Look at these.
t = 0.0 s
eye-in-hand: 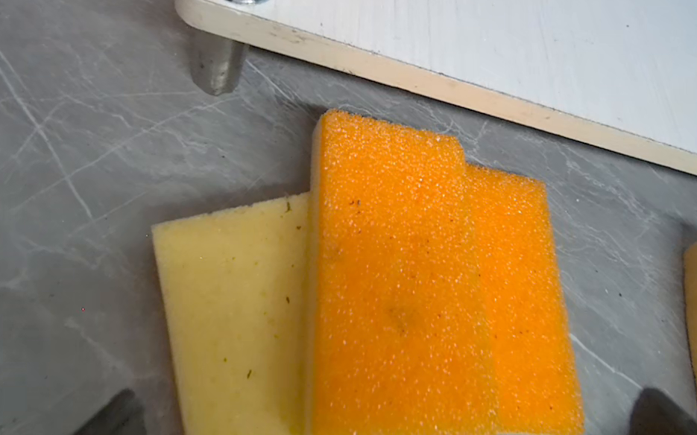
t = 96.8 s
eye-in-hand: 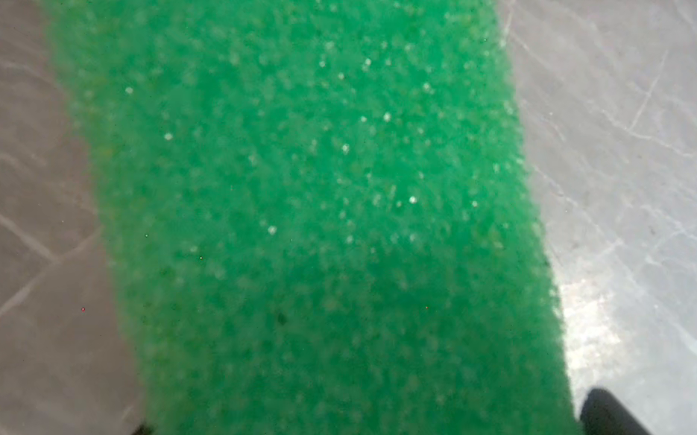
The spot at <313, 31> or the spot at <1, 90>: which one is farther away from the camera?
The spot at <1, 90>.

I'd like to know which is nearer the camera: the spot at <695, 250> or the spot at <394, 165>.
The spot at <394, 165>.

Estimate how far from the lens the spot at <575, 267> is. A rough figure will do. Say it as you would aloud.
Thirteen centimetres.

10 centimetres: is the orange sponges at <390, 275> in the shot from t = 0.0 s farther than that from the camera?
Yes.

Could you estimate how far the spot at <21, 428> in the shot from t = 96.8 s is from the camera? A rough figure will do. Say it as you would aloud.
Thirteen centimetres.

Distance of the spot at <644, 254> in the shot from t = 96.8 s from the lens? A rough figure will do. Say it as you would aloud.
Thirteen centimetres.

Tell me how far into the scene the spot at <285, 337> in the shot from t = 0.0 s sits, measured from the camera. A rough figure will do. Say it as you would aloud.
Nineteen centimetres.

